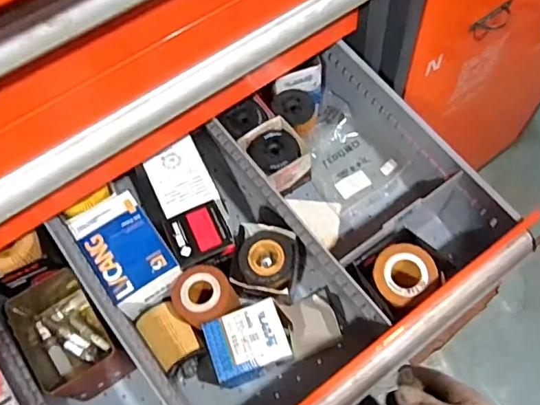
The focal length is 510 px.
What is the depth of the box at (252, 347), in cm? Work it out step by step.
Endpoints: (210, 358), (284, 327)
Physical size: about 9.9 cm
Apparent size = sqrt((284 - 210)^2 + (358 - 327)^2) = 80 px
Distance from the camera = focal length * physical size / apparent size = 510 * 9.9 / 80 = 63.1 cm
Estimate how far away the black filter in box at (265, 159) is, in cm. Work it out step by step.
Endpoints: (257, 126), (302, 179)
Physical size: about 10.0 cm
Apparent size = sqrt((302 - 257)^2 + (179 - 126)^2) = 70 px
Distance from the camera = focal length * physical size / apparent size = 510 * 10.0 / 70 = 72.9 cm
